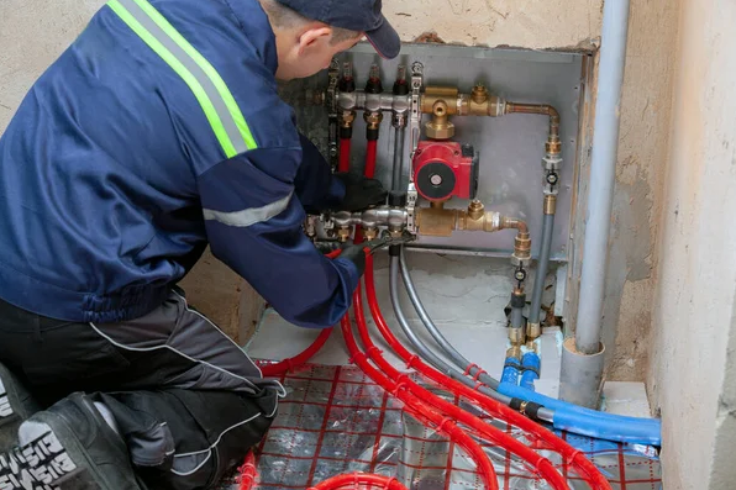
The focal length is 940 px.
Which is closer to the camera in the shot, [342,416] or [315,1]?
[315,1]

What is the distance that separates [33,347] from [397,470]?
71cm

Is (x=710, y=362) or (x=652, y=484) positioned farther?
(x=652, y=484)

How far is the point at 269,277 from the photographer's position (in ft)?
5.45

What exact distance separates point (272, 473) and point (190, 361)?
28 centimetres

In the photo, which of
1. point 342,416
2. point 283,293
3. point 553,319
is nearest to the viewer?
point 283,293

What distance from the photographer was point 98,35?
5.16 feet

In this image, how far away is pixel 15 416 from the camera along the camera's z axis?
1561 mm

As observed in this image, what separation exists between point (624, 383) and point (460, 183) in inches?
22.9

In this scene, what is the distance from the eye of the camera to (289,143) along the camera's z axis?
5.13 feet

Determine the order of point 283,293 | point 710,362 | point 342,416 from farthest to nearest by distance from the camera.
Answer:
1. point 342,416
2. point 283,293
3. point 710,362

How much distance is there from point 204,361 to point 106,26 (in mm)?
616

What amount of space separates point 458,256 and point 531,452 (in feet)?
2.33

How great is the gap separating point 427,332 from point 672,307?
71 centimetres

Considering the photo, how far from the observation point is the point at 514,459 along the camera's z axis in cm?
186

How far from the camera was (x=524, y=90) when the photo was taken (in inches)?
86.7

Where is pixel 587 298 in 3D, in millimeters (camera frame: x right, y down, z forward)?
(434, 105, 1868)

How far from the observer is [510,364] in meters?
2.15

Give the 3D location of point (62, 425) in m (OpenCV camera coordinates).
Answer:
(-0.48, 0.29, 1.50)

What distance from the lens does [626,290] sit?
2033 millimetres

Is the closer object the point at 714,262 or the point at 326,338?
the point at 714,262

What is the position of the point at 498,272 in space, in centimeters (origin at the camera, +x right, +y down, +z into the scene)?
(33, 7, 241)

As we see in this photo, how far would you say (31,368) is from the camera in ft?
5.20
